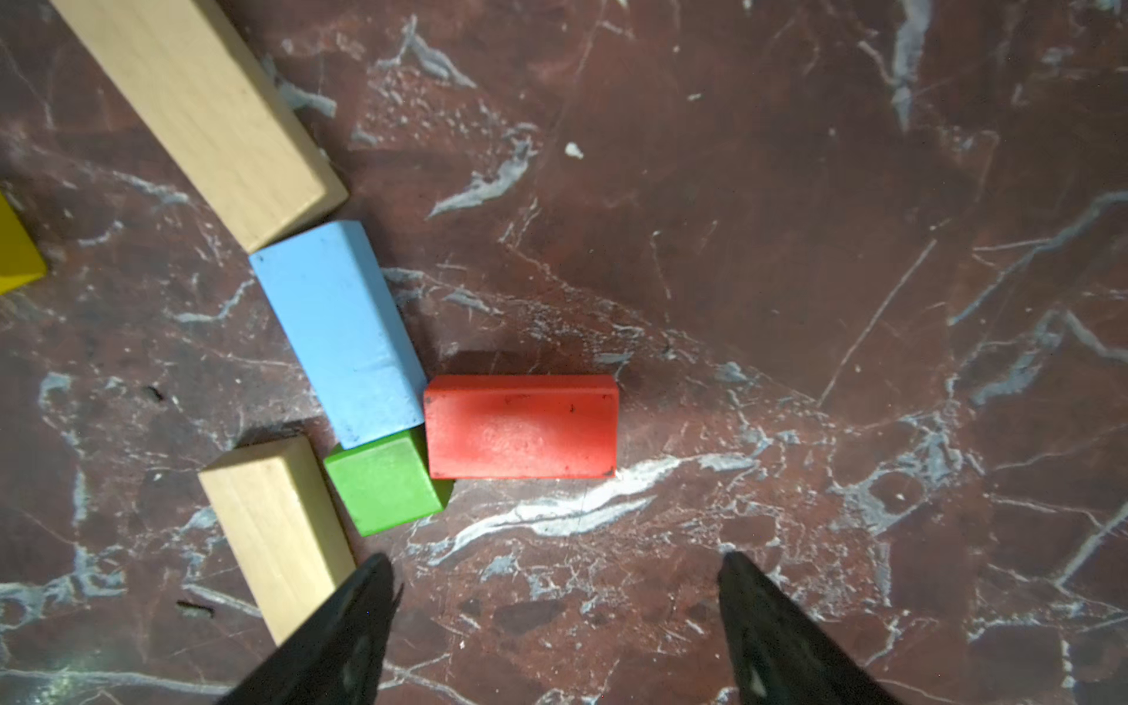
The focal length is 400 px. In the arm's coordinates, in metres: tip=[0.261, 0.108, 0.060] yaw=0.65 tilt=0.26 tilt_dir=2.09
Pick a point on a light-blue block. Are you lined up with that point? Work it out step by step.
Light-blue block: at (319, 272)
Spot straight below the gripper: (554, 487)
Error right in the image ≈ -0.067 m
Error up in the image ≈ 0.064 m
Image right, in the arm's axes = (cos(yaw), sin(yaw)) = (cos(0.65), sin(0.65)) = (0.796, 0.605)
Image up, in the arm's axes = (-sin(yaw), cos(yaw)) = (-0.605, 0.796)
Move = error right · image right + error up · image up = -0.067 · (0.796, 0.605) + 0.064 · (-0.605, 0.796) = (-0.092, 0.010) m
Goal = tip + move = (0.261, 0.108) + (-0.092, 0.010) = (0.169, 0.118) m
Distance to move = √((-0.092)² + 0.010²) = 0.093 m
Lined up (within 0.02 m)? 0.093 ≥ 0.02, so no
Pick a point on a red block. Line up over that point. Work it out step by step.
Red block: at (511, 427)
Spot straight below the gripper: (554, 487)
Error right in the image ≈ -0.013 m
Error up in the image ≈ 0.019 m
Image right, in the arm's axes = (cos(yaw), sin(yaw)) = (cos(0.65), sin(0.65)) = (0.796, 0.605)
Image up, in the arm's axes = (-sin(yaw), cos(yaw)) = (-0.605, 0.796)
Move = error right · image right + error up · image up = -0.013 · (0.796, 0.605) + 0.019 · (-0.605, 0.796) = (-0.022, 0.007) m
Goal = tip + move = (0.261, 0.108) + (-0.022, 0.007) = (0.239, 0.115) m
Distance to move = √((-0.022)² + 0.007²) = 0.023 m
Already lined up (within 0.02 m)? 0.023 ≥ 0.02, so no
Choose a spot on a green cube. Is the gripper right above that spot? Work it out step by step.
Green cube: at (389, 493)
Spot straight below the gripper: (554, 487)
Error right in the image ≈ -0.053 m
Error up in the image ≈ -0.002 m
Image right, in the arm's axes = (cos(yaw), sin(yaw)) = (cos(0.65), sin(0.65)) = (0.796, 0.605)
Image up, in the arm's axes = (-sin(yaw), cos(yaw)) = (-0.605, 0.796)
Move = error right · image right + error up · image up = -0.053 · (0.796, 0.605) + (-0.002) · (-0.605, 0.796) = (-0.041, -0.034) m
Goal = tip + move = (0.261, 0.108) + (-0.041, -0.034) = (0.220, 0.074) m
Distance to move = √((-0.041)² + (-0.034)²) = 0.053 m
Lined up (within 0.02 m)? 0.053 ≥ 0.02, so no
